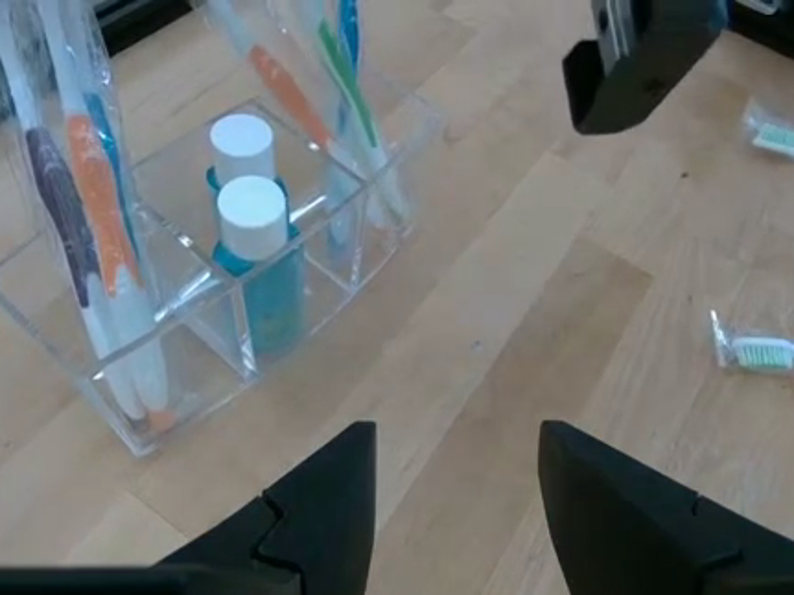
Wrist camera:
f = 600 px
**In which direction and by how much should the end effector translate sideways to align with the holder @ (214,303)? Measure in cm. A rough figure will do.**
It comes to 8 centimetres left.

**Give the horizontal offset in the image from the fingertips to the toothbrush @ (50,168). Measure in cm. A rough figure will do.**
12 centimetres left.

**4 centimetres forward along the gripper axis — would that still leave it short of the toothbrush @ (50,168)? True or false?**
true

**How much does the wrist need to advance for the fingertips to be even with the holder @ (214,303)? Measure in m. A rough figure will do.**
Roughly 0.10 metres ahead of the tips.

